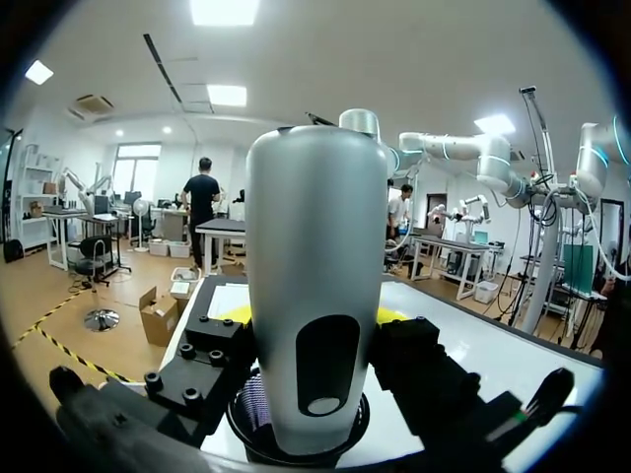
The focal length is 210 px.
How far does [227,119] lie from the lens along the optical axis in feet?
10.381

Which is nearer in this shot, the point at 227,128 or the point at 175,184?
the point at 227,128

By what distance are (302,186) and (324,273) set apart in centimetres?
2.9

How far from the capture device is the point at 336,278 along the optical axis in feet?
0.227

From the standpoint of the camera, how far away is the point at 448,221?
17.512 ft

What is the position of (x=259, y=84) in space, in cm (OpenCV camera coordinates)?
(-75.1, -198.0, 224.9)

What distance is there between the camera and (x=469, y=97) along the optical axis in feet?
5.403

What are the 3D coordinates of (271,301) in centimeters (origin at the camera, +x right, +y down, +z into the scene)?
(-1.6, 2.6, 7.2)

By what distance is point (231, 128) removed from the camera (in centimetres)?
363.6

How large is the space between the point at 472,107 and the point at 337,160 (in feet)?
10.589

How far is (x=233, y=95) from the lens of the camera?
7.990 feet

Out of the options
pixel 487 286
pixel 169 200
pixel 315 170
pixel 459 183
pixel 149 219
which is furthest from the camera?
pixel 459 183

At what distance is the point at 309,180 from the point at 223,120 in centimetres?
412.7

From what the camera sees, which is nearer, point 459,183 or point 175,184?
point 175,184

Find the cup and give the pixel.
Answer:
[296, 448]

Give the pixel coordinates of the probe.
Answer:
(315, 296)

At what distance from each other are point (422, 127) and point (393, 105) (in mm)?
844

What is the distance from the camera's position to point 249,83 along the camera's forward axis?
2.204 meters

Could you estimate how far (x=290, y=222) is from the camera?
0.068 metres
